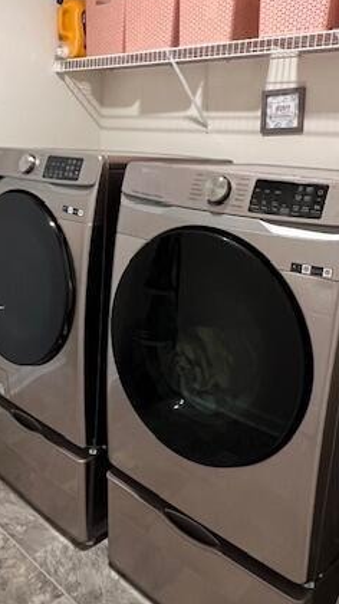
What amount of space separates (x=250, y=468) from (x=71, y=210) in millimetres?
842

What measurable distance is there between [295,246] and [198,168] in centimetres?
32

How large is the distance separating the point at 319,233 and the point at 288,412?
0.38 metres

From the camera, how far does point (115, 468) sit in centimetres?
165

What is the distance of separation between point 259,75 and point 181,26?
1.18 ft

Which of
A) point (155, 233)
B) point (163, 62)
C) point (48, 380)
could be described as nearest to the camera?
point (155, 233)

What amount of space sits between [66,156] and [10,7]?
1.06 meters

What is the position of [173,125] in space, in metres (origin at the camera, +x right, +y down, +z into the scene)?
(0.02, -0.80, 2.39)

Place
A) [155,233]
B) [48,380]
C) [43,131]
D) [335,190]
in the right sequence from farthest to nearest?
1. [43,131]
2. [48,380]
3. [155,233]
4. [335,190]

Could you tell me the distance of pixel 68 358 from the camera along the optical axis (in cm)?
164

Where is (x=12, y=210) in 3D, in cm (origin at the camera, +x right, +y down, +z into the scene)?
(-52, -30, 174)

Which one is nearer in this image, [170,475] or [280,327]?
[280,327]

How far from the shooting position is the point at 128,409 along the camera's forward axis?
1507 millimetres

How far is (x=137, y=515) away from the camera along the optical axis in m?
1.62

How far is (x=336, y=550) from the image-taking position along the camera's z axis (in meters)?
1.38

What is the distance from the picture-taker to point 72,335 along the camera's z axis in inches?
63.0

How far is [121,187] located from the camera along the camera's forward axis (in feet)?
4.97

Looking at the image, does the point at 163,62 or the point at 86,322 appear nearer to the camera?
the point at 86,322

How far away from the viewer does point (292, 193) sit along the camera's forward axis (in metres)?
1.12

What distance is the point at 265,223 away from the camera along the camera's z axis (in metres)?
1.15

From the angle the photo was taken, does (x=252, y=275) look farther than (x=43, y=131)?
No

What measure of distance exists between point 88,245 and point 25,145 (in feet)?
3.60

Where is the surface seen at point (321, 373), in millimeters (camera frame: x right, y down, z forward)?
(301, 140, 1112)
